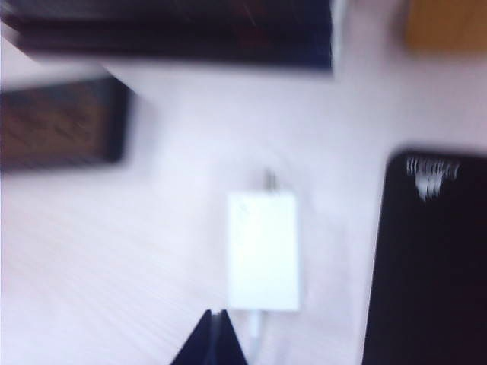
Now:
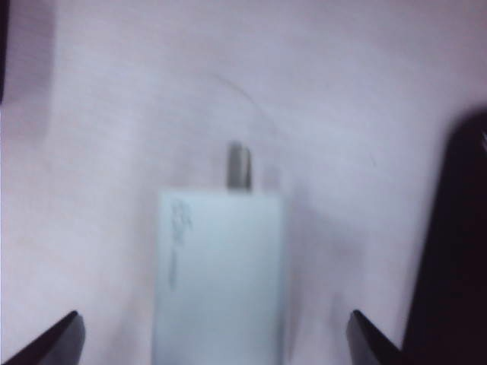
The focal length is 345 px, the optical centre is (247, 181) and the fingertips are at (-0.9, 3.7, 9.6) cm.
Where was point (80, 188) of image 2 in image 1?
[176, 206]
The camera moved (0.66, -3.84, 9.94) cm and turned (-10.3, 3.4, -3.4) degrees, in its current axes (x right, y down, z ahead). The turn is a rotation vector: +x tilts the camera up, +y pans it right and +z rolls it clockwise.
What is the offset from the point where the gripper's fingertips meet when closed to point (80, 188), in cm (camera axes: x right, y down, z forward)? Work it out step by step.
Match in image 1: (176, 206)
Lens distortion: small
Corrected for the turn = (176, 206) rotated by (10.3, -3.4, 3.4) degrees = (154, 139)
Parallax in x = 154 - 80 = 74 px
Pixels from centre = 154 - 247 = -93 px
Depth = (focal length * move right - pixels from centre * move ahead) / parallax = (345 * 0.66 - (-93) * 9.94) / 74 = (227.7 - (-924.42)) / 74 = 1152.12 / 74 = 15.6 cm
Right of the camera = (x - centre x) * depth / focal length = (80 - 247) * 15.6 / 345 = -7.6 cm
Down from the camera = (y - centre y) * depth / focal length = (188 - 181) * 15.6 / 345 = 0.3 cm
From the fingertips = (right, down, depth) - fingertips = (-7.6, 0.3, 15.6) - (-0.9, 3.7, 9.6) = (-6.7, -3.4, 6.0) cm
Is that point where the fingertips would close? no
